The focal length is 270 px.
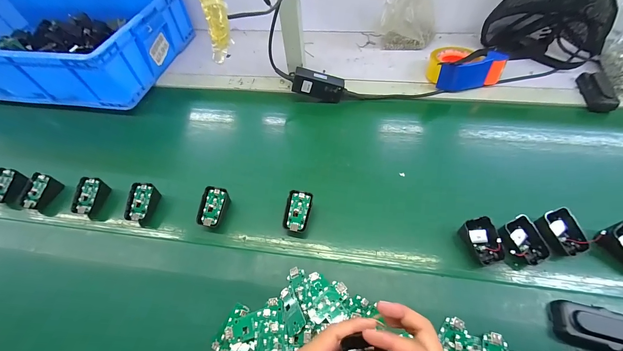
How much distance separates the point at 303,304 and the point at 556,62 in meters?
0.82

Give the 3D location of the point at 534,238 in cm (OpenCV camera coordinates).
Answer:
(34.5, 9.8, 41.2)

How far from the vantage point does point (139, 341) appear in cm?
39.5

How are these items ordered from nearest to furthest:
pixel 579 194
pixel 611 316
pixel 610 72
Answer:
pixel 611 316
pixel 579 194
pixel 610 72

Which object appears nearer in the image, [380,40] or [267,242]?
[267,242]

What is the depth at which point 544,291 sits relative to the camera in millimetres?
384

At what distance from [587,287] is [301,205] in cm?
44.4

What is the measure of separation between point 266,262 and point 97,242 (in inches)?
11.78

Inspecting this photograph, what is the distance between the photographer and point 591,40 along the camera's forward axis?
2.082ft

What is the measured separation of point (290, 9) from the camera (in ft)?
1.70

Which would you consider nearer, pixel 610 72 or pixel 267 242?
pixel 267 242

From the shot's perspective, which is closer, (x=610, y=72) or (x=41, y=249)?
(x=41, y=249)

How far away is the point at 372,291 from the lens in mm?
395

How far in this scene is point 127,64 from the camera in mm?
625

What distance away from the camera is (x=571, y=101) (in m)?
0.60

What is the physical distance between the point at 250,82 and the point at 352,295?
1.850 feet

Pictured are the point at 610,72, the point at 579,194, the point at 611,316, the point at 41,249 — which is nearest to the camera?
the point at 611,316

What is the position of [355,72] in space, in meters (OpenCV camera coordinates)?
(0.115, -0.266, 0.693)

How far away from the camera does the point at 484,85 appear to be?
2.042ft

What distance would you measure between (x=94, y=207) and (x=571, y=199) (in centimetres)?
92.6

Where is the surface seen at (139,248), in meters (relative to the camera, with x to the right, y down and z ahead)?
(-0.293, 0.124, 0.456)

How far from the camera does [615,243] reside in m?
0.40

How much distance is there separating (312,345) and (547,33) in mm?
949
